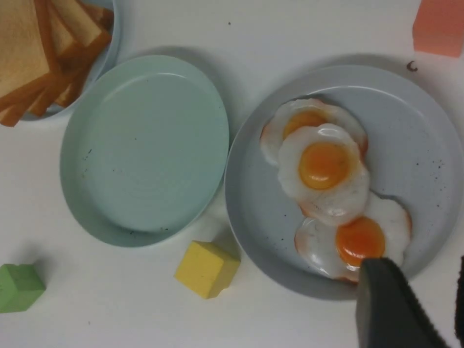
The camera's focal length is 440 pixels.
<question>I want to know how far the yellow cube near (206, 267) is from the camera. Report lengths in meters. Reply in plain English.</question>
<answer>Seen from the camera, the yellow cube near (206, 267) lies at a depth of 0.356 m.</answer>
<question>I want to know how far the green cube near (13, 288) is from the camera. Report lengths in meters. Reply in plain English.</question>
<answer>Seen from the camera, the green cube near (13, 288) lies at a depth of 0.427 m.</answer>
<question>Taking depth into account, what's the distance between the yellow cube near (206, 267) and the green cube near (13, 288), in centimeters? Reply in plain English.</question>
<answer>The 3D distance between the yellow cube near (206, 267) and the green cube near (13, 288) comes to 20.6 cm.</answer>
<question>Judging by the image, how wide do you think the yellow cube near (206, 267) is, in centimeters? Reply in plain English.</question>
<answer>Width-wise, the yellow cube near (206, 267) comes in at 4.7 cm.</answer>
